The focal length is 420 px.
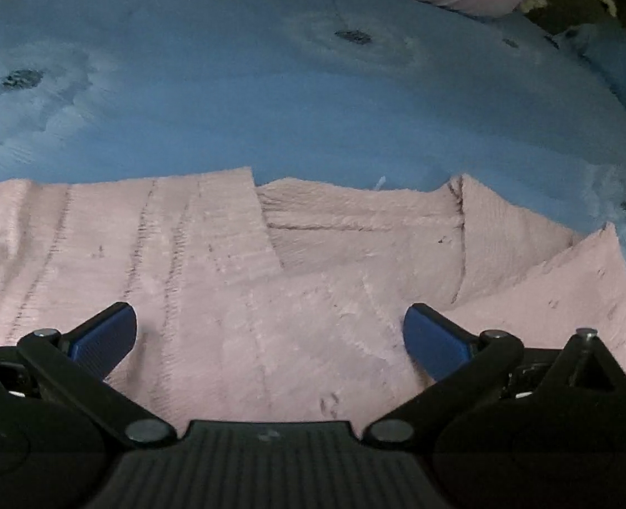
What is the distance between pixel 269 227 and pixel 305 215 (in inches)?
0.90

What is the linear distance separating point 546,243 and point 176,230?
0.24 metres

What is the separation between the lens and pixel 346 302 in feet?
0.68

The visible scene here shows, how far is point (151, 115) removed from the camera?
26.7 cm

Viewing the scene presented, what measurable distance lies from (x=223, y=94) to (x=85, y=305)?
0.20 m

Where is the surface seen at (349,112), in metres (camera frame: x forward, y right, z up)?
(0.323, 0.031, 0.114)

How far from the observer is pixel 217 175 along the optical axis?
0.22 metres

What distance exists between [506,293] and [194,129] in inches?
9.00

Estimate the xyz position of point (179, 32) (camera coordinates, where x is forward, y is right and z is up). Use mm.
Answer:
(358, -131, 222)

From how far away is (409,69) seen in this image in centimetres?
42.7

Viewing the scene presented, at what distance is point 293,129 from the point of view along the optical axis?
0.29m

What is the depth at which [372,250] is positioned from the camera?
0.23 m

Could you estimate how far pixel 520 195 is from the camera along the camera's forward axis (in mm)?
303

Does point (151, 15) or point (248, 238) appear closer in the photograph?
point (248, 238)

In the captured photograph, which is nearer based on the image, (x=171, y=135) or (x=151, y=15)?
(x=171, y=135)

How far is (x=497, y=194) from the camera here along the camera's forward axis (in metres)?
0.30

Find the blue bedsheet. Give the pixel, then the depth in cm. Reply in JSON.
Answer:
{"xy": [215, 83], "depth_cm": 30.9}

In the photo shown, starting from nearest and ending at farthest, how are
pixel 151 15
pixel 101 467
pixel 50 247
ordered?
pixel 101 467 → pixel 50 247 → pixel 151 15
